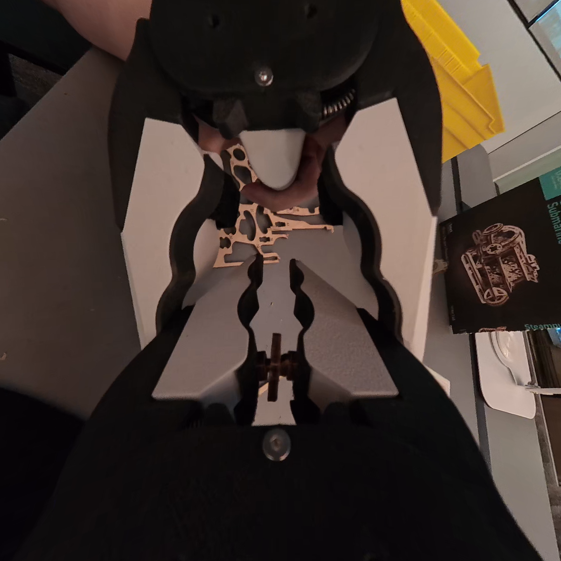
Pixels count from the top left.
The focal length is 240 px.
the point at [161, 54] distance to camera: 7.7 centimetres.
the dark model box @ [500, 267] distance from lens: 32.2 centimetres.
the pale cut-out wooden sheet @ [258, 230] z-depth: 24.1 centimetres.
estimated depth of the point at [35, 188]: 17.1 centimetres.
